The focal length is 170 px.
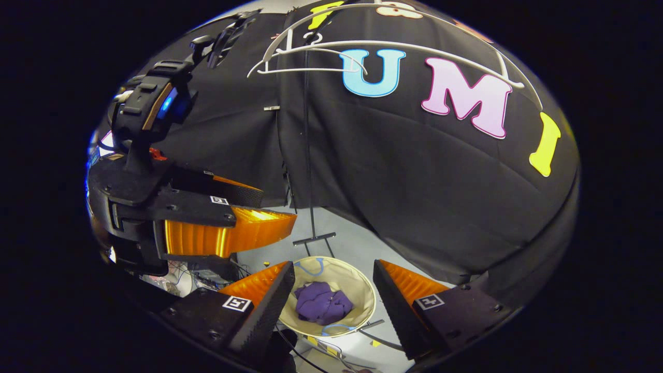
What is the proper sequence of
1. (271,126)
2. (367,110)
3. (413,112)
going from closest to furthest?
1. (413,112)
2. (367,110)
3. (271,126)

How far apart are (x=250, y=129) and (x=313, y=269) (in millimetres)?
871

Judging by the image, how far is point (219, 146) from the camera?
28.31 inches

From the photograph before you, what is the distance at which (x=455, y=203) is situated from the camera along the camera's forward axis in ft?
1.735

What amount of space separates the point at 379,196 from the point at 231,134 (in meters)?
0.877

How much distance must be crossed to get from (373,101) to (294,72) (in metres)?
0.524

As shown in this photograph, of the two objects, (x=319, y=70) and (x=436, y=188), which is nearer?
(x=319, y=70)

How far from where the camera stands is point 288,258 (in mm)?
878

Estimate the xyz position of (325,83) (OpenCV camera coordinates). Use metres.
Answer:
(-0.035, -0.569, 0.622)

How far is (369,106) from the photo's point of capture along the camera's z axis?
57.7 centimetres

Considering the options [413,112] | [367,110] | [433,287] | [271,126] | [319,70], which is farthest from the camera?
[271,126]

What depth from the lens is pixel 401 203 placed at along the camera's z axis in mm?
723

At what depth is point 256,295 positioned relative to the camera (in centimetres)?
8.0

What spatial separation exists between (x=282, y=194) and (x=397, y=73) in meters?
1.122

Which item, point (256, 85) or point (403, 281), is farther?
point (256, 85)

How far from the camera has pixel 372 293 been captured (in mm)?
382

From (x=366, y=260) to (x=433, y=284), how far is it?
32.20 inches

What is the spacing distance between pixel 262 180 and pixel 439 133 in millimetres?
1028

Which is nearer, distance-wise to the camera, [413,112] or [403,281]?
[403,281]

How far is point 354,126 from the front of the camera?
67.6 centimetres

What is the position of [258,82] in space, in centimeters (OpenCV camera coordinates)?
(-42.8, -70.7, 68.3)

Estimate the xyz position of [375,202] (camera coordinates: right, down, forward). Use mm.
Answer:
(219, 70, 826)

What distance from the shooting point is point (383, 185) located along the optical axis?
0.745 metres
